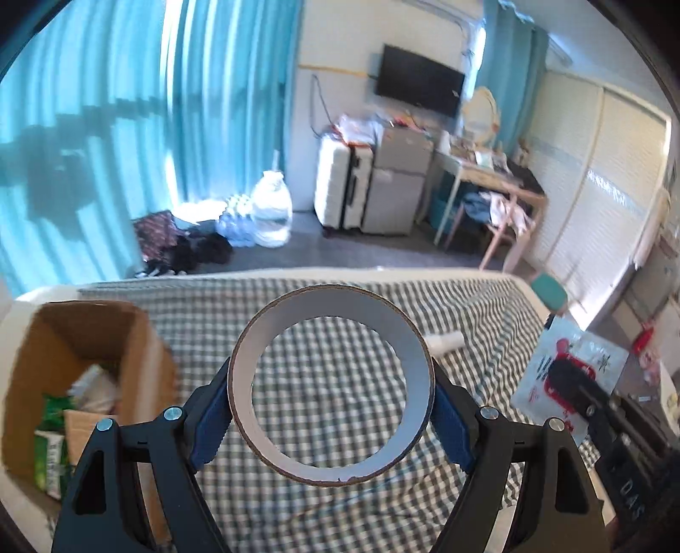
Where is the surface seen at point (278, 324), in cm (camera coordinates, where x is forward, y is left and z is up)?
(11.1, 2.2, -1.4)

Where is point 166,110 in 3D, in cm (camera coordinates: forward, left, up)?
(123.5, 114.2, 126.0)

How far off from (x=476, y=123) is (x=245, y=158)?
187.2 cm

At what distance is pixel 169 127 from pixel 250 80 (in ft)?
2.159

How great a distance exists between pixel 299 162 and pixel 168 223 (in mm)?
1028

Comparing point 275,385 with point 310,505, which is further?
point 275,385

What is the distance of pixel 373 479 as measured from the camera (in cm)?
27.3

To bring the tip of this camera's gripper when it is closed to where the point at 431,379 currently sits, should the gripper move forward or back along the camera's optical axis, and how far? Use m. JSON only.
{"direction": "back", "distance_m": 0.039}

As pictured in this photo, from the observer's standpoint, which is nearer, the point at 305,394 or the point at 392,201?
the point at 305,394

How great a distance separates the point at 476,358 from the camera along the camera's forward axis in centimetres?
41.6

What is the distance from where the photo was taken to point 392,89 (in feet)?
4.577

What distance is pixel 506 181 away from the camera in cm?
155.2

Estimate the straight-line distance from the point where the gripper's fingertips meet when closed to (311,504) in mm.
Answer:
252

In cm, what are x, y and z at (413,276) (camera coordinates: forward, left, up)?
(53.5, -17.7, 3.0)

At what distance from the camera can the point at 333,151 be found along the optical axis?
1396 mm

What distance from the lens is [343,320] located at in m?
0.453

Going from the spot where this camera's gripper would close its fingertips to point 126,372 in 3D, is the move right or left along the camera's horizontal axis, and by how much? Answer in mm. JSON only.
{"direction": "left", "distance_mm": 194}

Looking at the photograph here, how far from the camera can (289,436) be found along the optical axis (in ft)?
1.014

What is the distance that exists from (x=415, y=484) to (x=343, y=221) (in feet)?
5.431

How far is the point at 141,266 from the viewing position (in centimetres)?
119.7

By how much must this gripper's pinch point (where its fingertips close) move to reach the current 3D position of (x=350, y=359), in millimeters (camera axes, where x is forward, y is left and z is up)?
(272, -33, -73)

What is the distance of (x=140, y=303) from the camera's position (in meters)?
0.387

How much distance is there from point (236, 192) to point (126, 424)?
2.044 meters

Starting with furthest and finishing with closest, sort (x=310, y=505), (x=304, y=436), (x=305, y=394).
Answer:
1. (x=305, y=394)
2. (x=304, y=436)
3. (x=310, y=505)

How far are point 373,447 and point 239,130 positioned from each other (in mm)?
1991

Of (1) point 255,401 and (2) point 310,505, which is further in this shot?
(1) point 255,401

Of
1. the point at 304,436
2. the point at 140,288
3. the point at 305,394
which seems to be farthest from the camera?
the point at 140,288
